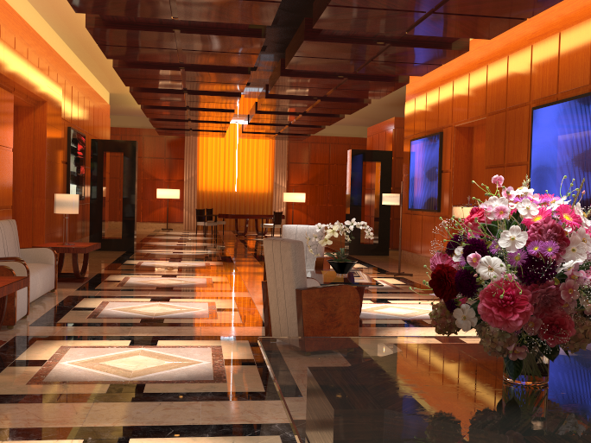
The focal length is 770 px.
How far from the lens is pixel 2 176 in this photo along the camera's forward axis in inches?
405

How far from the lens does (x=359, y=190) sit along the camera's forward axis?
709 inches

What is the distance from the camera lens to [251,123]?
69.1ft

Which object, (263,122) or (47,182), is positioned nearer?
(47,182)

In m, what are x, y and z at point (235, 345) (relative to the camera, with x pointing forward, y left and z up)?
(6.72, 0.52, -1.09)

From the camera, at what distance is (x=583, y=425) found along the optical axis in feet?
6.36

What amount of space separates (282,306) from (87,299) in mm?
3830

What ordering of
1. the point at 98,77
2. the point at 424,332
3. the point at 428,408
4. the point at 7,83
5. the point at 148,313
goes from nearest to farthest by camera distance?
the point at 428,408 → the point at 424,332 → the point at 148,313 → the point at 7,83 → the point at 98,77

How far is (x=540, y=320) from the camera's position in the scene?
2.18m

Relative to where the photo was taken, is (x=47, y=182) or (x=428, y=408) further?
(x=47, y=182)

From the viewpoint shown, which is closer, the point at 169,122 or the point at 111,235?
the point at 169,122

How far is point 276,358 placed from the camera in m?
2.67

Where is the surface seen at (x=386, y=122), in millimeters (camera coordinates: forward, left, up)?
(20880, -2494, 2716)

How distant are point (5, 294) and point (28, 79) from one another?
18.4 feet

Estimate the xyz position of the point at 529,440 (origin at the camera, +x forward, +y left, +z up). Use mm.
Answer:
(1801, -556, -523)

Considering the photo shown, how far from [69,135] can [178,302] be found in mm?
7117

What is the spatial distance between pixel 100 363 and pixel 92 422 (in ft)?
5.17

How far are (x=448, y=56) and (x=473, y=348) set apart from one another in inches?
313

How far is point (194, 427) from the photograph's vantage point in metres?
4.33

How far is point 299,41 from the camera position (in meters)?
10.1

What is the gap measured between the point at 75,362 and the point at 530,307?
455 centimetres

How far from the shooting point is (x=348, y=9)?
26.0 ft

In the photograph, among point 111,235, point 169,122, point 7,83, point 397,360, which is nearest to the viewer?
point 397,360
